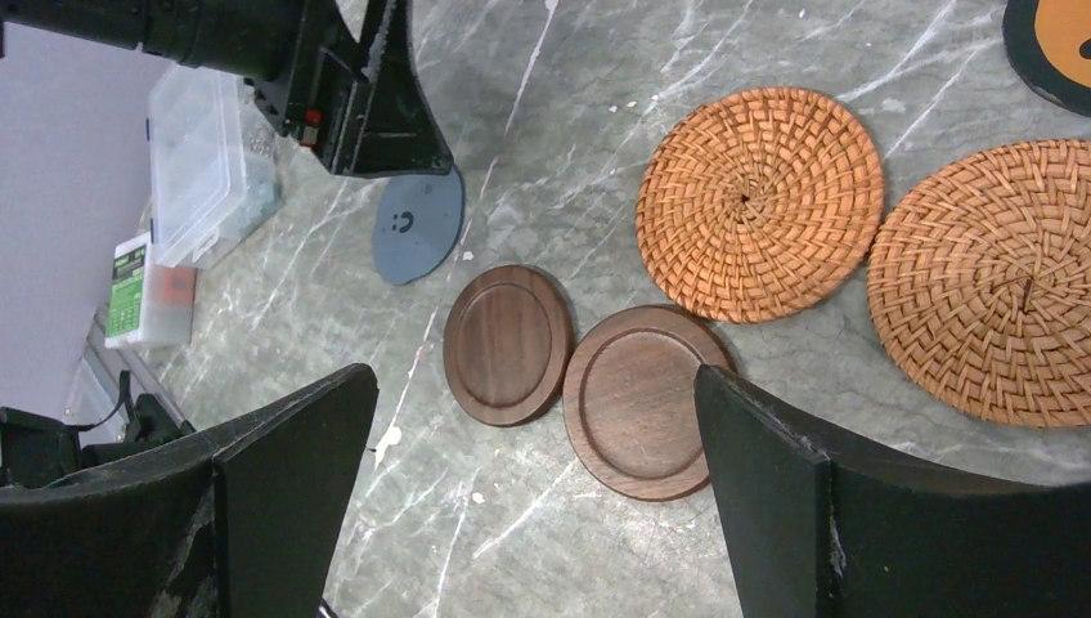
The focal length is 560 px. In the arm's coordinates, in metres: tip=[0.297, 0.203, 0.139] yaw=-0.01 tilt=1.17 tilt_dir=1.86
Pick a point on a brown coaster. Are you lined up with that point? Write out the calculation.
Brown coaster: at (510, 337)
Where the gripper would land if it went straight down: (700, 395)
Error right in the picture ≈ -0.105 m
Error up in the picture ≈ 0.034 m
Picture right, in the arm's axes = (cos(yaw), sin(yaw)) = (cos(-0.01), sin(-0.01)) = (1.000, -0.010)
Picture up, in the arm's axes = (-sin(yaw), cos(yaw)) = (0.010, 1.000)
Move = error right · picture right + error up · picture up = -0.105 · (1.000, -0.010) + 0.034 · (0.010, 1.000) = (-0.105, 0.035) m
Target = tip + move = (0.297, 0.203) + (-0.105, 0.035) = (0.192, 0.238) m
Length of the move = √((-0.105)² + 0.035²) = 0.111 m
Lined up (within 0.02 m)? 0.111 ≥ 0.02, so no
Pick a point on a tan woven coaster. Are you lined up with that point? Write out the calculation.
Tan woven coaster: at (759, 205)
Where the gripper would land if it went straight down: (700, 395)
Error right in the picture ≈ 0.032 m
Error up in the picture ≈ 0.081 m
Picture right, in the arm's axes = (cos(yaw), sin(yaw)) = (cos(-0.01), sin(-0.01)) = (1.000, -0.010)
Picture up, in the arm's axes = (-sin(yaw), cos(yaw)) = (0.010, 1.000)
Move = error right · picture right + error up · picture up = 0.032 · (1.000, -0.010) + 0.081 · (0.010, 1.000) = (0.033, 0.081) m
Target = tip + move = (0.297, 0.203) + (0.033, 0.081) = (0.330, 0.284) m
Length of the move = √(0.033² + 0.081²) = 0.087 m
Lined up (within 0.02 m)? 0.087 ≥ 0.02, so no
